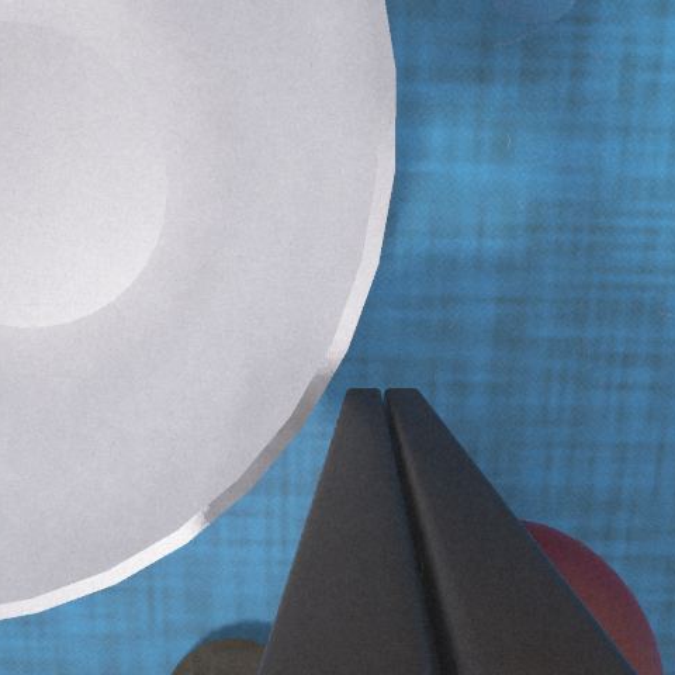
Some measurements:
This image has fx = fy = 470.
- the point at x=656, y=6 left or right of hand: right
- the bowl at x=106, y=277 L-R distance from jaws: 6.9cm left
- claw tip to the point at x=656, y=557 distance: 12.2cm
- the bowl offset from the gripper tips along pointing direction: 4.9cm
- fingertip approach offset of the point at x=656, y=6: 9.1cm
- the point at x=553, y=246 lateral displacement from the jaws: 5.4cm right
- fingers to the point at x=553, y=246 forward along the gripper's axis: 5.9cm
